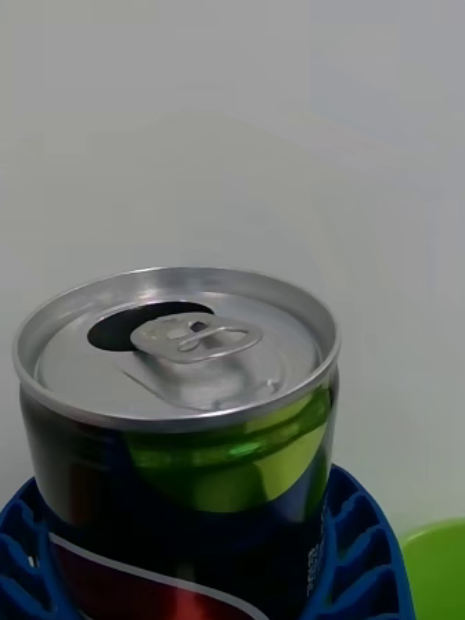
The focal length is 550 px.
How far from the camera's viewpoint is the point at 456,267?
27.7 cm

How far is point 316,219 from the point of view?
24.5 centimetres

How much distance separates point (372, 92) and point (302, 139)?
0.04 metres

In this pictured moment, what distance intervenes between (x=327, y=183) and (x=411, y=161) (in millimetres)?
42

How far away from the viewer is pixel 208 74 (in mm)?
222

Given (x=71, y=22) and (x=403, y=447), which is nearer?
(x=71, y=22)

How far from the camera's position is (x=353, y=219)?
25.0 cm

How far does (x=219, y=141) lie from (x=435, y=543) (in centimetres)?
24.8

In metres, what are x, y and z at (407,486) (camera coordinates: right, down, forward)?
(0.096, 0.097, 0.308)

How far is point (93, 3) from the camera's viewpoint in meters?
0.21

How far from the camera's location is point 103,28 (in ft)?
0.69

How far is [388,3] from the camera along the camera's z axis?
23.9cm

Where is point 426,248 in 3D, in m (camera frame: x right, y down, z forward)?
(0.092, -0.030, 0.265)

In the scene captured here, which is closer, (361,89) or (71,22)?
(71,22)

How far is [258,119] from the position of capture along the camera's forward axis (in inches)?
9.08

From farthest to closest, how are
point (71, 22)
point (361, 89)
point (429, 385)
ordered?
point (429, 385) → point (361, 89) → point (71, 22)

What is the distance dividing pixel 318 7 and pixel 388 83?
45 mm

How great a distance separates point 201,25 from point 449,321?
7.35 inches

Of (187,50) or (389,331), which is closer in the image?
(187,50)

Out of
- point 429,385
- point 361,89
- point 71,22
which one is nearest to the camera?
point 71,22

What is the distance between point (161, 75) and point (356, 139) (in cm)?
9.1

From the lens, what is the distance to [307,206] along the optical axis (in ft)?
0.80

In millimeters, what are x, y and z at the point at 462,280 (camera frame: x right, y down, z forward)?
(116, -15, 282)
